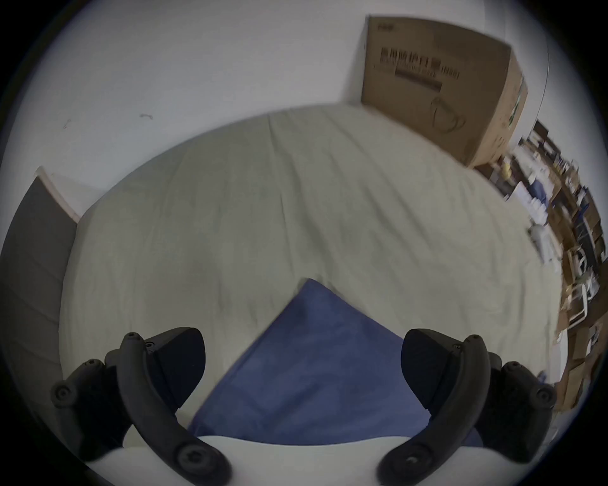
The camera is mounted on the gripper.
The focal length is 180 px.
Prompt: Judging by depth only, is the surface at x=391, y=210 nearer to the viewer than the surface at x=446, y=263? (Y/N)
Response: N

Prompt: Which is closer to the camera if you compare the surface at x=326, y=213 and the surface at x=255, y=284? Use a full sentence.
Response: Measured from the camera, the closer of the surface at x=326, y=213 and the surface at x=255, y=284 is the surface at x=255, y=284.

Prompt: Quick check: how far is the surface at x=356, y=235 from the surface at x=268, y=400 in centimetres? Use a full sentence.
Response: The straight-line distance between the surface at x=356, y=235 and the surface at x=268, y=400 is 24.6 centimeters.

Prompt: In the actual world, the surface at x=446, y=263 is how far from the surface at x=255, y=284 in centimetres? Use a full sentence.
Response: The vector from the surface at x=446, y=263 to the surface at x=255, y=284 has a length of 28.9 centimeters.

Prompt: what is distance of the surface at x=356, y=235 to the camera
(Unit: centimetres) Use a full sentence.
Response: The range from the camera to the surface at x=356, y=235 is 25.7 centimeters.

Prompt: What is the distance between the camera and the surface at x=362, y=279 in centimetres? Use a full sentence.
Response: The surface at x=362, y=279 lies at roughly 22.2 centimeters from the camera.

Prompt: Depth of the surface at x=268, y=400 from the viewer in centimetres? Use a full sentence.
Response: Along the camera's viewing axis, the surface at x=268, y=400 is 14.7 centimeters out.

